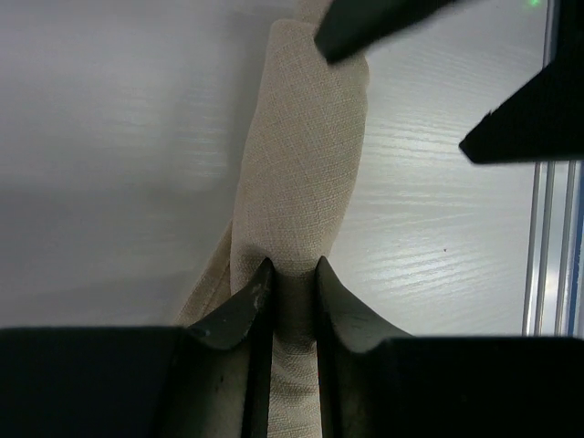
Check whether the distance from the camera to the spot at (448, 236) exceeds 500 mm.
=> nope
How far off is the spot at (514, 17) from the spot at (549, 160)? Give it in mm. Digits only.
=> 178
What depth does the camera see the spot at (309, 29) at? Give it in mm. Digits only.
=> 131
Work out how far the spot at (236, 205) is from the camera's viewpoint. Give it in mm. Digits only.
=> 147
